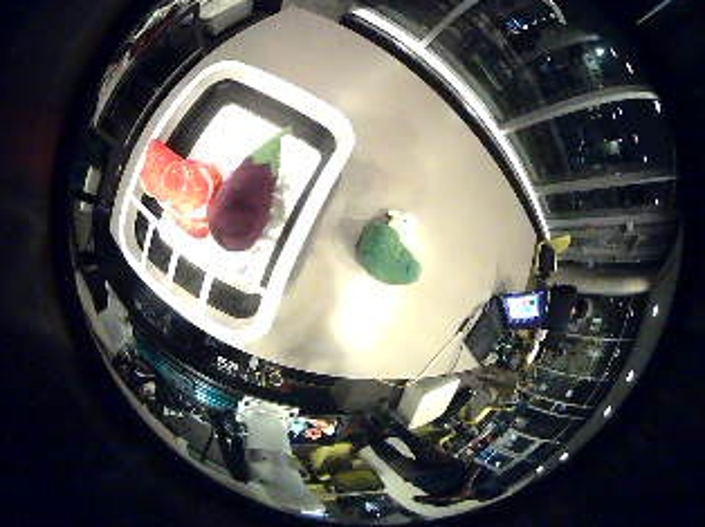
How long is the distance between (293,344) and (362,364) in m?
0.195

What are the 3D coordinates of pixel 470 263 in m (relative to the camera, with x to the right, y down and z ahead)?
(0.410, 0.020, 0.514)

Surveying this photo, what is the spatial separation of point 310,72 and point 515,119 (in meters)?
2.120

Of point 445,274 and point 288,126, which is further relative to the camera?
point 445,274

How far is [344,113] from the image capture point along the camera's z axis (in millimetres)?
294

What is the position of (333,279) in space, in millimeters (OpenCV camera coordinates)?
(-41, 35, 374)

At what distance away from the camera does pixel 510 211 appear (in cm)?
57.8

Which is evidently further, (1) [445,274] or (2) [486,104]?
(2) [486,104]

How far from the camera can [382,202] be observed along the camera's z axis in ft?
1.217

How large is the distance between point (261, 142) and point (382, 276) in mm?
344

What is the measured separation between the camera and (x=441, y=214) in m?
0.432

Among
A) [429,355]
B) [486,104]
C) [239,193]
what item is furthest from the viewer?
[486,104]

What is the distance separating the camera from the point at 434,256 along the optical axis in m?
0.451

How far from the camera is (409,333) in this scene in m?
0.475

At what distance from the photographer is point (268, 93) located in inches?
6.44

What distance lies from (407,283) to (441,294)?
233 millimetres

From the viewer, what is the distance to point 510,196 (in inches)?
22.26

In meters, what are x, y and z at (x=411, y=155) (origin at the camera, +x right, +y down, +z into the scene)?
(0.157, -0.282, 0.367)

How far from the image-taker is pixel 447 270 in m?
0.480

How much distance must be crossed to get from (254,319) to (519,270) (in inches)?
46.60

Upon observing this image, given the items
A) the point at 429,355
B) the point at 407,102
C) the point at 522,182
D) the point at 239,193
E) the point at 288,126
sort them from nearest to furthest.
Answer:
the point at 239,193 → the point at 288,126 → the point at 407,102 → the point at 429,355 → the point at 522,182

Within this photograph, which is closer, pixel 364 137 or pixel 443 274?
pixel 364 137

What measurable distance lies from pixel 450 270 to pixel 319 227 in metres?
0.410
